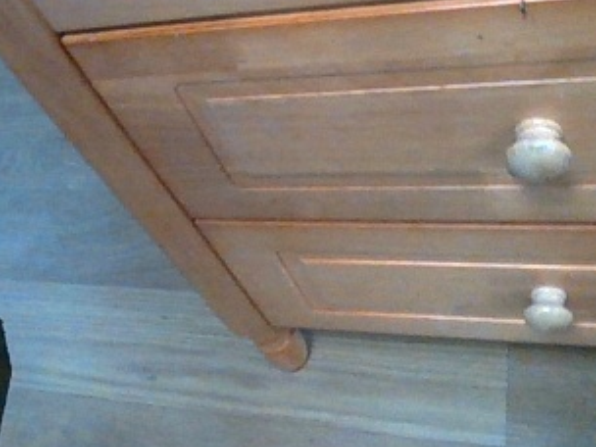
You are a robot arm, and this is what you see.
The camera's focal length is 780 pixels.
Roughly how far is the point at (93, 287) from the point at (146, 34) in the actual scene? 50.3 centimetres
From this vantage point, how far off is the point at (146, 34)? 30.6 centimetres
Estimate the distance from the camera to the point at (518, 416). 59.4 centimetres
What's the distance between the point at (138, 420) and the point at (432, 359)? 25.5 centimetres
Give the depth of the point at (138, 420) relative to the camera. 67.9 centimetres
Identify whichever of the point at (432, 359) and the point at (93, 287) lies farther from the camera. the point at (93, 287)
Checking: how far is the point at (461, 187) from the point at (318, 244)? 10.4 centimetres
